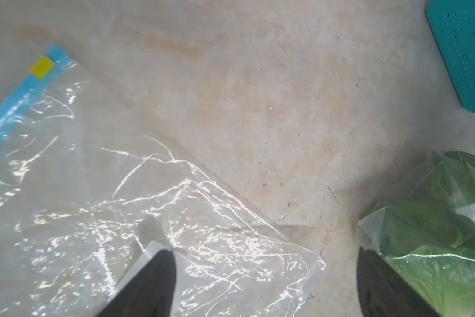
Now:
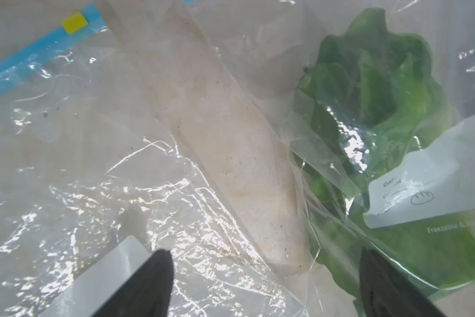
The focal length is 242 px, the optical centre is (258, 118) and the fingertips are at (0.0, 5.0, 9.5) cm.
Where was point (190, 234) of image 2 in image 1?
[204, 224]
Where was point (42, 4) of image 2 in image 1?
out of view
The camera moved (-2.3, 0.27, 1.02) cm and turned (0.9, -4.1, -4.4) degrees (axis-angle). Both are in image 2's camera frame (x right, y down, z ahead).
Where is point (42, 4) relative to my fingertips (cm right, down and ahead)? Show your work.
In image 1: out of view, so can't triangulate
Estimated depth ≈ 16.0 cm
Right of the camera ≈ -14.3 cm
Down from the camera ≈ -7.1 cm
From the fingertips = (right, down, depth) − fingertips = (-14.3, -7.1, 16.0) − (0.0, 5.0, 9.5) = (-14.3, -12.1, 6.5) cm
Would the fingertips close on that exact spot? no
